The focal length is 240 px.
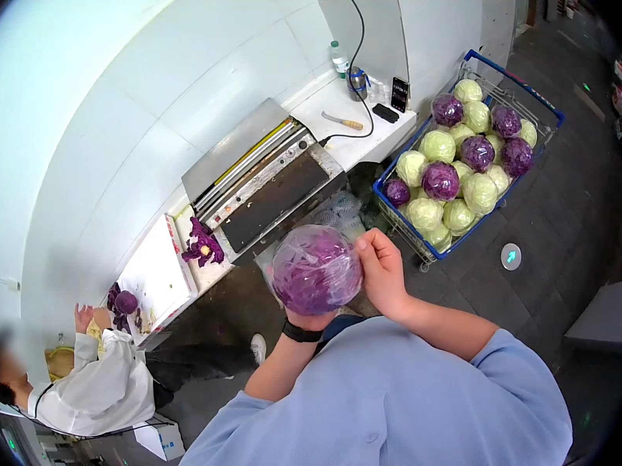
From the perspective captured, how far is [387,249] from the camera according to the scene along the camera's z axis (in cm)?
31.2

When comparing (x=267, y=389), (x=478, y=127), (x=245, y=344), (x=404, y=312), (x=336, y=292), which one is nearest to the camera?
(x=336, y=292)

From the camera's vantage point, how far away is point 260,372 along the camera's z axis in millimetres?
377

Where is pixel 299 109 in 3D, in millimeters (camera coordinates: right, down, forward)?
(-49, -549, 960)

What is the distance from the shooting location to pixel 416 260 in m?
1.39

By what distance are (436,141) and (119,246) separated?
148.4 cm

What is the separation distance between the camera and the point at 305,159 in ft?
2.51

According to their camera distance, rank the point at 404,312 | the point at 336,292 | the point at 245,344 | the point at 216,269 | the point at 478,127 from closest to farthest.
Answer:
1. the point at 336,292
2. the point at 404,312
3. the point at 478,127
4. the point at 216,269
5. the point at 245,344

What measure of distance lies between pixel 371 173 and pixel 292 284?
3.941 ft

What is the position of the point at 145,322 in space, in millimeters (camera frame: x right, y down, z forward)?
(-815, 455, 922)

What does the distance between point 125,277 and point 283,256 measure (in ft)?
4.38

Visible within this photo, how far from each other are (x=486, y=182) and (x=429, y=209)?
0.677 feet

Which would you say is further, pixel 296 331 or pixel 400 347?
pixel 296 331

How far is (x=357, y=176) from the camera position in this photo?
4.864 feet

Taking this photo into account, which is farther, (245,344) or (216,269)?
(245,344)

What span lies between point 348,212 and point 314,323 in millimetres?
921

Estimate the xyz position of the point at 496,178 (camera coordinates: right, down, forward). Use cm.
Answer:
(61.7, -17.4, 60.0)

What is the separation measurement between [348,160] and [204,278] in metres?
0.74

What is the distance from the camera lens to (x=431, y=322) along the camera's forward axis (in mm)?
295

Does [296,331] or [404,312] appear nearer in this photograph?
[404,312]

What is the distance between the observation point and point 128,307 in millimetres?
912

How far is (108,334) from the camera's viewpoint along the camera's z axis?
0.56 meters

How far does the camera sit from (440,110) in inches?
25.67
